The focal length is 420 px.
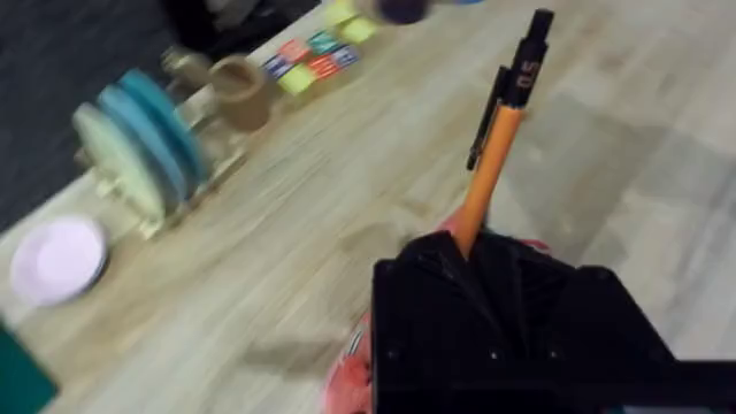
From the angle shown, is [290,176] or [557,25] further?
[557,25]

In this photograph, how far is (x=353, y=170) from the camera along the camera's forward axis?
0.463 m

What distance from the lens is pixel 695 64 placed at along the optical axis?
0.551m

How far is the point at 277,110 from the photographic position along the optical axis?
19.32 inches

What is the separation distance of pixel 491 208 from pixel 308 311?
0.220 meters

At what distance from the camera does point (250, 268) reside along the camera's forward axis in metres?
0.413

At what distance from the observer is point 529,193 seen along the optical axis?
46.2 cm

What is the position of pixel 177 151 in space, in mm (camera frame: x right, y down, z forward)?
(-162, -52, 364)

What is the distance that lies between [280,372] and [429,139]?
0.294m

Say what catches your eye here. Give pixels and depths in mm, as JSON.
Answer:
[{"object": "orange pen", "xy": [495, 150], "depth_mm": 178}, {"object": "pink plate", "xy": [58, 259], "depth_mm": 398}]

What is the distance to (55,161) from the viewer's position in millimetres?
1404

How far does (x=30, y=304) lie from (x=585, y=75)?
66.5 cm

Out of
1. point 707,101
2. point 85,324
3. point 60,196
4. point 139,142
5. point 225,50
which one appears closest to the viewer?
point 139,142

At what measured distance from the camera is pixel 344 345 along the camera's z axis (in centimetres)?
38.8

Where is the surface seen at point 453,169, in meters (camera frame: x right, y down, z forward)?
(0.100, -0.047, 0.470)

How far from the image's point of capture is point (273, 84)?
49.1 cm

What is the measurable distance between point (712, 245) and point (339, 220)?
398mm

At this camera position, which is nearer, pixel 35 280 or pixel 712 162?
pixel 35 280
